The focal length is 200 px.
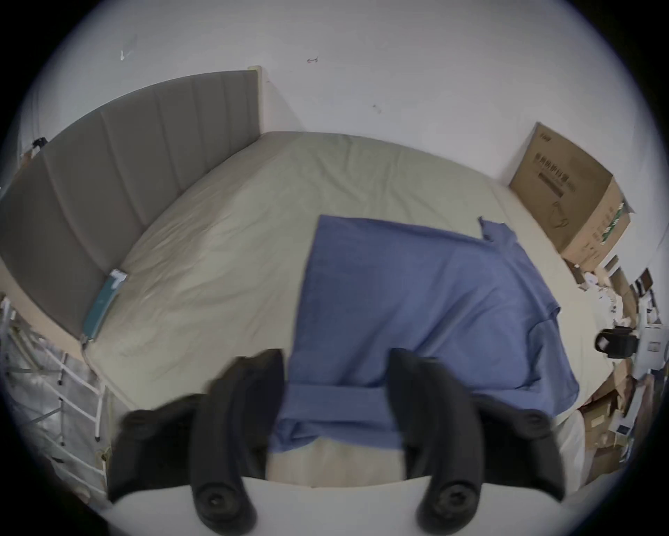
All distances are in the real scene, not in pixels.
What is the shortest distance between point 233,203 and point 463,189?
77.3 cm

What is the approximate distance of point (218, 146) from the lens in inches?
21.66

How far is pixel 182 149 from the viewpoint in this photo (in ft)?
1.30

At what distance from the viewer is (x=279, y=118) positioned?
82.2 cm

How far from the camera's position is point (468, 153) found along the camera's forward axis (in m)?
0.81

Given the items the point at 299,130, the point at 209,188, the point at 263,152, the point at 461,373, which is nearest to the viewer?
the point at 461,373

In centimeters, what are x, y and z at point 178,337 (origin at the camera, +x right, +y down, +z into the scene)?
(-22.7, 10.0, 22.0)

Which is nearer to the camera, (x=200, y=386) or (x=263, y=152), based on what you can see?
(x=200, y=386)

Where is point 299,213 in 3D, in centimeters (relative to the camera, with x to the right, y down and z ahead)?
(-7.6, -11.9, 40.8)

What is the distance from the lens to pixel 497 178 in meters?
0.87

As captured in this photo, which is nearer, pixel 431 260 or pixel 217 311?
pixel 217 311

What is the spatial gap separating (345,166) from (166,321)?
2.008 feet

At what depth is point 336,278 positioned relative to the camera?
1.022 feet

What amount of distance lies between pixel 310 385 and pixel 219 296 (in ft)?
0.61

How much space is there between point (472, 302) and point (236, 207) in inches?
20.76

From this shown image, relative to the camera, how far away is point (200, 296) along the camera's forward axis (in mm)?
268

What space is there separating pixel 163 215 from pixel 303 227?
39.8 cm

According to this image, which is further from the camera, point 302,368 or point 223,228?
point 223,228

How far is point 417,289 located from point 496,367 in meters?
0.20

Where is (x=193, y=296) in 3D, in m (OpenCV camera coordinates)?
(-0.227, 0.045, 0.265)

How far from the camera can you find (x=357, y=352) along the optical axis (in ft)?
0.79

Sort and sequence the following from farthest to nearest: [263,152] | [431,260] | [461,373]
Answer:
[263,152]
[431,260]
[461,373]

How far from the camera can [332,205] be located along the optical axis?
434mm
